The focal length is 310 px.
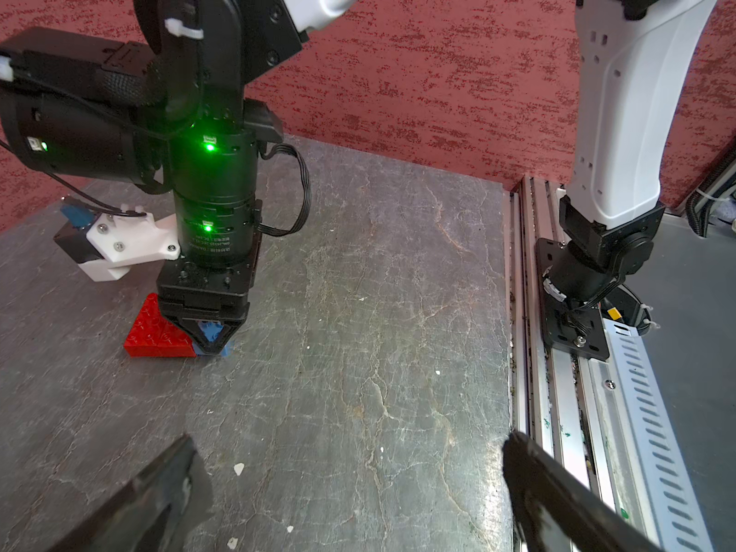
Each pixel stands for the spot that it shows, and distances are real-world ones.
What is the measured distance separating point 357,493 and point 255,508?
8.4cm

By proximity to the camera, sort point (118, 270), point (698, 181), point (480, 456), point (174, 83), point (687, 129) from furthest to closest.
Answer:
point (698, 181)
point (687, 129)
point (480, 456)
point (118, 270)
point (174, 83)

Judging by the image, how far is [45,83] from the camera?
151 millimetres

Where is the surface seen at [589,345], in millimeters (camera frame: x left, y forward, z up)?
(-262, 387, -77)

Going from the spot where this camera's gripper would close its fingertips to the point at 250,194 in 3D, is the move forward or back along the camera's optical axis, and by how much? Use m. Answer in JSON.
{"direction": "forward", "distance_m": 0.122}

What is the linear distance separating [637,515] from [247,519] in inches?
13.00

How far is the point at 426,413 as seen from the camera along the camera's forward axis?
31.9 cm

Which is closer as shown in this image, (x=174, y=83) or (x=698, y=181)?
(x=174, y=83)

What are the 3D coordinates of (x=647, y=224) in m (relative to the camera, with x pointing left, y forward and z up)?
(-0.276, 0.324, 0.048)

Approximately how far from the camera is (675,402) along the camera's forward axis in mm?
360

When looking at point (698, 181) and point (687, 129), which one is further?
point (698, 181)

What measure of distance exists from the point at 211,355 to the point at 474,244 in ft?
1.329

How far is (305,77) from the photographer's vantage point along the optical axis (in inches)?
26.76

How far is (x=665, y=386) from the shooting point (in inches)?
14.61

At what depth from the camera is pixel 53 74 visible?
0.151 m

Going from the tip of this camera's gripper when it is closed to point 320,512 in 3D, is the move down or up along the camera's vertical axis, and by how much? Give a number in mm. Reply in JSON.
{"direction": "down", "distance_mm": 132}

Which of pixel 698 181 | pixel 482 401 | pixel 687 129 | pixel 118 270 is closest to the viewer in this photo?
pixel 118 270

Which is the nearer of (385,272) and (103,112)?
(103,112)

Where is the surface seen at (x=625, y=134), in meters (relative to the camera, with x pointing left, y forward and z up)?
(-0.198, 0.251, 0.102)

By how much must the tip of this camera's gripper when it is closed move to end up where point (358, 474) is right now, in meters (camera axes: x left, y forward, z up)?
(0.004, 0.180, -0.114)

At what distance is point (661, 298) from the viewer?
468 millimetres

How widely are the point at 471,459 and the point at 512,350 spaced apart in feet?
0.457

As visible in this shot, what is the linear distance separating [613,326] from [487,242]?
19.2cm

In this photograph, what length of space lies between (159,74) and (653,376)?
21.05 inches

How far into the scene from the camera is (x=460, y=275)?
458 mm

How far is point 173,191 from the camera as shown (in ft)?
0.689

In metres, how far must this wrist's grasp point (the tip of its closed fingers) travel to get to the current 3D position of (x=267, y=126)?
0.180
